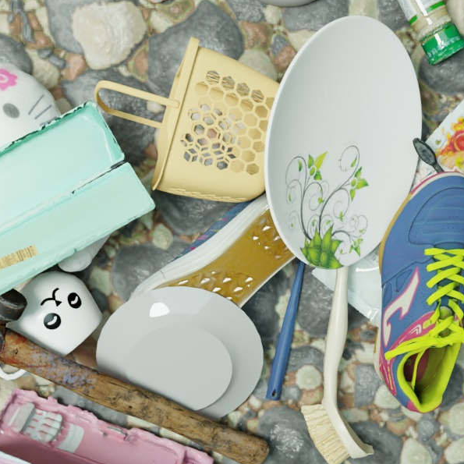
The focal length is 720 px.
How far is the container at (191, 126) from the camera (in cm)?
67.7
